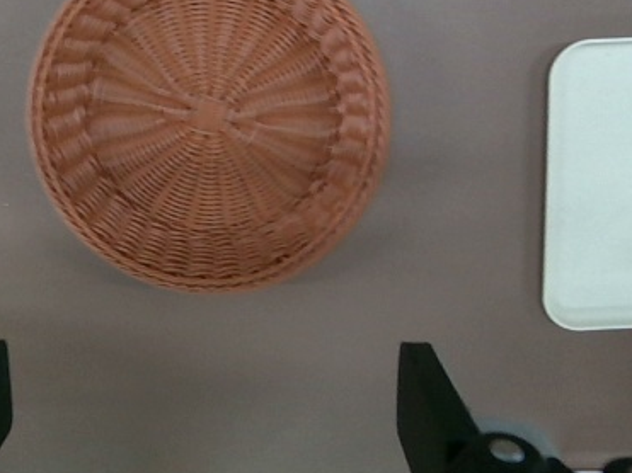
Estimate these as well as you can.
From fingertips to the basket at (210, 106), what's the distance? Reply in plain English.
Right now, the basket is 16.6 inches from the gripper tips.
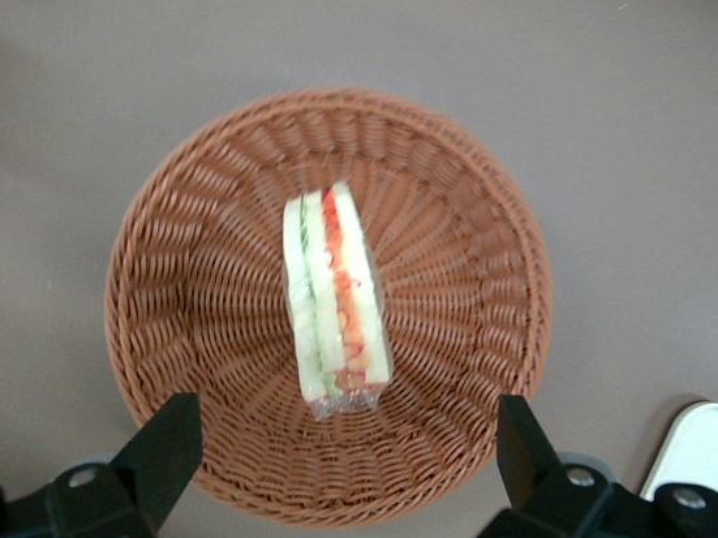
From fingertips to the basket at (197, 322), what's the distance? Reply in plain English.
Right now, the basket is 9.6 inches from the gripper tips.
